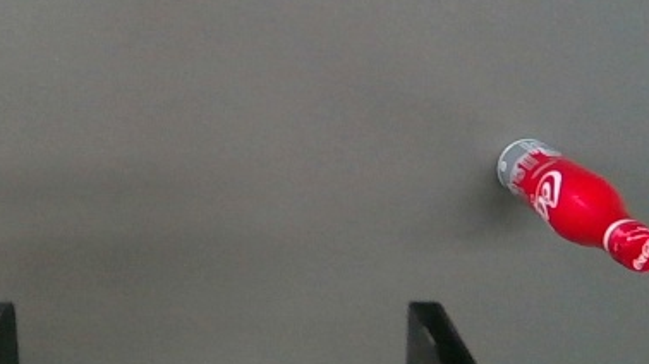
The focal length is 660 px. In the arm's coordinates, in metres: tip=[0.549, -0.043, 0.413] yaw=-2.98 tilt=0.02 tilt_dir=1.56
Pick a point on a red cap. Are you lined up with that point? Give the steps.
Red cap: at (634, 244)
Going straight down, the gripper lands at: (238, 78)
Error right in the picture ≈ 0.245 m
Error up in the picture ≈ -0.084 m
Picture right, in the arm's axes = (cos(yaw), sin(yaw)) = (cos(-2.98), sin(-2.98)) = (-0.987, -0.161)
Picture up, in the arm's axes = (-sin(yaw), cos(yaw)) = (0.161, -0.987)
Move = error right · picture right + error up · picture up = 0.245 · (-0.987, -0.161) + (-0.084) · (0.161, -0.987) = (-0.255, 0.043) m
Goal = tip + move = (0.549, -0.043) + (-0.255, 0.043) = (0.294, 0.000) m
Length of the move = √((-0.255)² + 0.043²) = 0.259 m
Lined up (within 0.02 m)? 0.259 ≥ 0.02, so no
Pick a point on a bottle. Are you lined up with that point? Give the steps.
Bottle: at (569, 196)
Going straight down, the gripper lands at: (238, 78)
Error right in the picture ≈ 0.233 m
Error up in the picture ≈ -0.072 m
Picture right, in the arm's axes = (cos(yaw), sin(yaw)) = (cos(-2.98), sin(-2.98)) = (-0.987, -0.161)
Picture up, in the arm's axes = (-sin(yaw), cos(yaw)) = (0.161, -0.987)
Move = error right · picture right + error up · picture up = 0.233 · (-0.987, -0.161) + (-0.072) · (0.161, -0.987) = (-0.242, 0.034) m
Goal = tip + move = (0.549, -0.043) + (-0.242, 0.034) = (0.307, -0.009) m
Length of the move = √((-0.242)² + 0.034²) = 0.244 m
Lined up (within 0.02 m)? 0.244 ≥ 0.02, so no
